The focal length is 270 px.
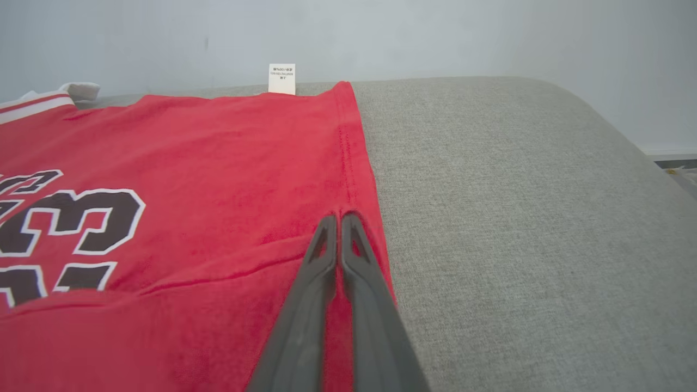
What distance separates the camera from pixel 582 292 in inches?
5.58

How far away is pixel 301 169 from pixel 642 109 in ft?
2.429

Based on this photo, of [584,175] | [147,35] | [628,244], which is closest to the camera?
[628,244]

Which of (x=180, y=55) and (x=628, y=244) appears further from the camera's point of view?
(x=180, y=55)

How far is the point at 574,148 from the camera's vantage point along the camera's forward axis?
22.4 centimetres

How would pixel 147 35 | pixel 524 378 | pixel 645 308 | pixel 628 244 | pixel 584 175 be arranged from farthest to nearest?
pixel 147 35 → pixel 584 175 → pixel 628 244 → pixel 645 308 → pixel 524 378

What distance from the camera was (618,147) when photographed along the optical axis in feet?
0.775

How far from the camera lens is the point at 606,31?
40.3cm

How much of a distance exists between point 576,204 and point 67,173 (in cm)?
35.5

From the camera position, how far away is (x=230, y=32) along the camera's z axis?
37.3cm

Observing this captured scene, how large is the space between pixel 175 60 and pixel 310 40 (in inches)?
8.06

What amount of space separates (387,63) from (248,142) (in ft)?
1.052

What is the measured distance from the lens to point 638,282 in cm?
14.7

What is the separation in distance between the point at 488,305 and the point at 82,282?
20.9 cm

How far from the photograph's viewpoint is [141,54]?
378 millimetres

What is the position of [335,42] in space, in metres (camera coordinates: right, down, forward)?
(-0.022, -0.261, 0.396)

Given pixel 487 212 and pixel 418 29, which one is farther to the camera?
pixel 418 29

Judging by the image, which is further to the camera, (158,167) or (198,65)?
(198,65)

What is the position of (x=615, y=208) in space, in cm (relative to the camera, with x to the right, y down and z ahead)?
(18.8, -0.6, 18.3)

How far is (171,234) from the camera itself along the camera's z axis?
151 millimetres

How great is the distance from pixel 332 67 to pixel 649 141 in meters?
0.744

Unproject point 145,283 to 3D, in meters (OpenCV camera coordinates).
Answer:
(-0.104, 0.034, 0.133)

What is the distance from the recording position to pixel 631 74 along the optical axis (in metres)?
0.461
